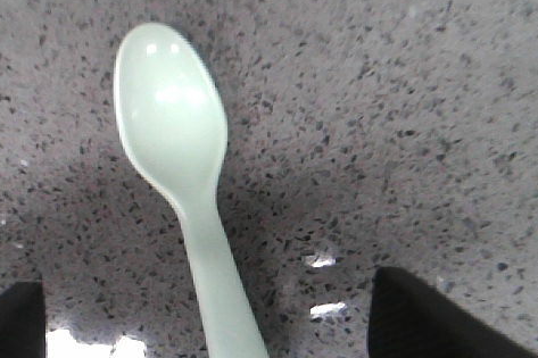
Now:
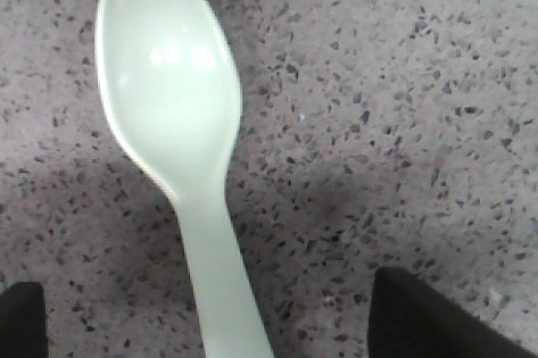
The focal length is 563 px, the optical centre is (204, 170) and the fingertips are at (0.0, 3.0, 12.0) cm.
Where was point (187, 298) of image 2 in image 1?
[189, 290]
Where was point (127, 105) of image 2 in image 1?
[139, 135]
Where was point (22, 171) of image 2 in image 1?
[56, 189]
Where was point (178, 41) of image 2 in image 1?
[176, 85]
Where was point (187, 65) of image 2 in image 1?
[184, 103]
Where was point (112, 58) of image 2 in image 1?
[126, 100]
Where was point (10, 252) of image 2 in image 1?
[46, 255]
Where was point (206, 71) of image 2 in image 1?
[199, 107]
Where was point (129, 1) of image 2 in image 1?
[138, 57]
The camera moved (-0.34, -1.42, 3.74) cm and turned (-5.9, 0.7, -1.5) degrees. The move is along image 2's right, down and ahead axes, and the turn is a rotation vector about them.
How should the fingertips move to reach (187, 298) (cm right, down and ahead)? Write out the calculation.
Same point in image 1: (189, 290)
Lens distortion: small
Without the rotation = (189, 290) rotated by (5.9, -0.7, 1.5) degrees = (180, 230)
Shift in y = 230 - 298 = -68 px
Pixels from centre = 230 - 170 = 60 px
Depth = (focal length * move down - pixels from centre * move ahead) / shift = (563 * (-1.42) - 60 * 3.74) / (-68) = (-799.46 - 224.4) / (-68) = -1023.86 / (-68) = 15.1 cm
Right of the camera = (x - centre x) * depth / focal length = (187 - 204) * 15.1 / 563 = -0.5 cm
Down from the camera = (y - centre y) * depth / focal length = (298 - 170) * 15.1 / 563 = 3.4 cm
From the fingertips = (right, down, depth) - fingertips = (-0.5, 3.4, 15.1) - (0.0, 3.0, 12.0) = (-0.5, 0.4, 3.1) cm
Would the fingertips close on that exact spot? no
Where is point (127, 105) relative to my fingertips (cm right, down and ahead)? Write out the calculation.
Same point in image 1: (139, 135)
Lens distortion: small
Without the rotation = (139, 135) rotated by (5.9, -0.7, 1.5) degrees = (133, 74)
Shift in y = 74 - 105 = -31 px
Pixels from centre = 74 - 170 = -96 px
Depth = (focal length * move down - pixels from centre * move ahead) / shift = (563 * (-1.42) - (-96) * 3.74) / (-31) = (-799.46 - (-359.04)) / (-31) = -440.42 / (-31) = 14.2 cm
Right of the camera = (x - centre x) * depth / focal length = (127 - 204) * 14.2 / 563 = -1.9 cm
Down from the camera = (y - centre y) * depth / focal length = (105 - 170) * 14.2 / 563 = -1.6 cm
From the fingertips = (right, down, depth) - fingertips = (-1.9, -1.6, 14.2) - (0.0, 3.0, 12.0) = (-1.9, -4.6, 2.2) cm
Would the fingertips close on that exact spot? no
